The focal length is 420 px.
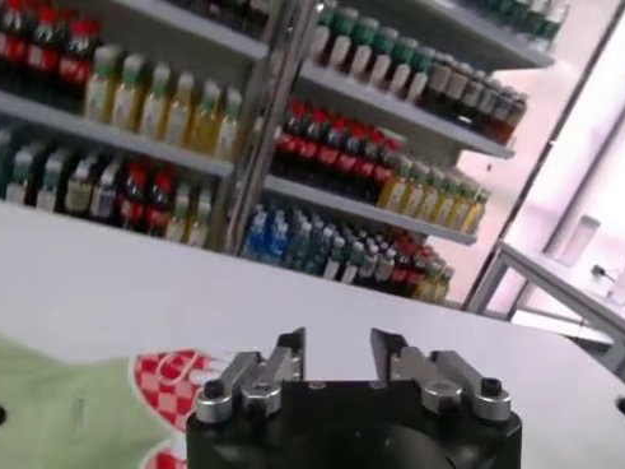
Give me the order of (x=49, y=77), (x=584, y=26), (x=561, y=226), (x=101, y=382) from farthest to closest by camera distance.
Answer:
1. (x=561, y=226)
2. (x=584, y=26)
3. (x=49, y=77)
4. (x=101, y=382)

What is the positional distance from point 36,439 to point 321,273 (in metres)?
1.314

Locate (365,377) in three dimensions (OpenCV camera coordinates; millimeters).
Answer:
(52, 140, 409)

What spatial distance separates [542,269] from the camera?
4.328ft

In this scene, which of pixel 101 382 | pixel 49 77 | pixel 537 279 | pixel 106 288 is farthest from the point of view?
pixel 537 279

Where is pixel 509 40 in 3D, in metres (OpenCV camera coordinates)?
(0.676, -0.664, 1.437)

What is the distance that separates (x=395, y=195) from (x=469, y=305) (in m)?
0.503

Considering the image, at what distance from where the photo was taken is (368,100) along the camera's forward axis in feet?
4.516

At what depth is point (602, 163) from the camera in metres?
2.434

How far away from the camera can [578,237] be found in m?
1.516

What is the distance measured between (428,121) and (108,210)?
1076mm

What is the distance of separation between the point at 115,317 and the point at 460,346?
1.385 ft

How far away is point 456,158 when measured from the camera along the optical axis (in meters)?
1.904

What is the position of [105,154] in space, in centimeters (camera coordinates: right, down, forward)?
(-69.4, -26.5, 140.3)

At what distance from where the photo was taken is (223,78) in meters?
1.527

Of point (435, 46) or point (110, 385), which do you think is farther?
point (435, 46)

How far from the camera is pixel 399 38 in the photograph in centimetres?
136.1

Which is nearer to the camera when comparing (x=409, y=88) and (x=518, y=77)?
(x=409, y=88)

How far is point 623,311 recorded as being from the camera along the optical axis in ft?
3.748

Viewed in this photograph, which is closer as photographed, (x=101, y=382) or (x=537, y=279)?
(x=101, y=382)

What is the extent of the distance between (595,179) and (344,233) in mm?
1804

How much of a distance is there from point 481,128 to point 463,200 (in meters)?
0.275

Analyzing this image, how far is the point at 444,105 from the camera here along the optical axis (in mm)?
1487
